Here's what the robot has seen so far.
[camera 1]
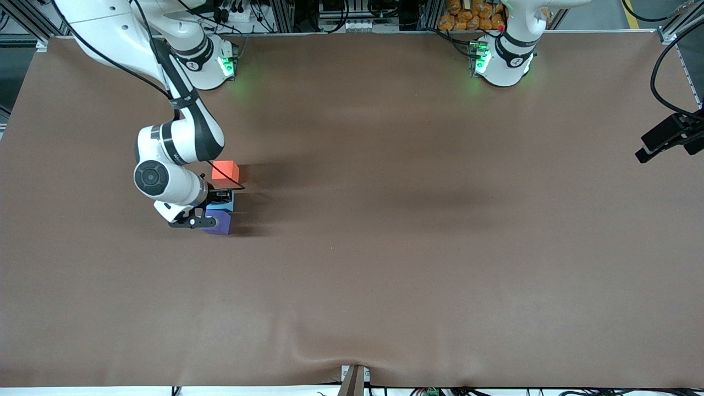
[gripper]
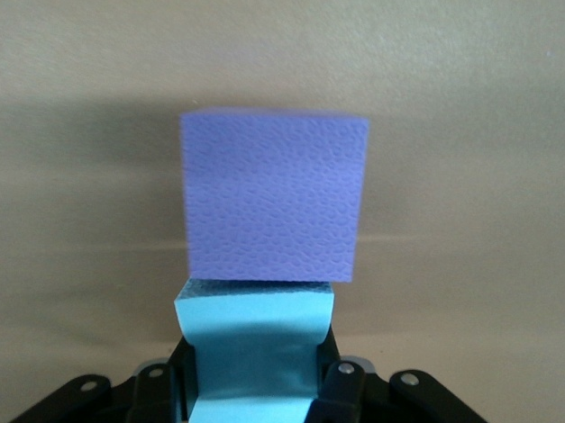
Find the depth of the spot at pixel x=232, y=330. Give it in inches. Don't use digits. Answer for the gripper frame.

five inches

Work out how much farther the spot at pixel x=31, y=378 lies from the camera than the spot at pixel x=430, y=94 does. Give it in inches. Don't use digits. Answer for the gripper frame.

two inches

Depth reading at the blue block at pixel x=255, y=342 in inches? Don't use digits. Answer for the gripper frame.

five inches

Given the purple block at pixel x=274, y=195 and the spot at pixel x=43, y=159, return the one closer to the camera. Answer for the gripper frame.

the purple block at pixel x=274, y=195

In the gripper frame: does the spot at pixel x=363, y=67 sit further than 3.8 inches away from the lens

yes

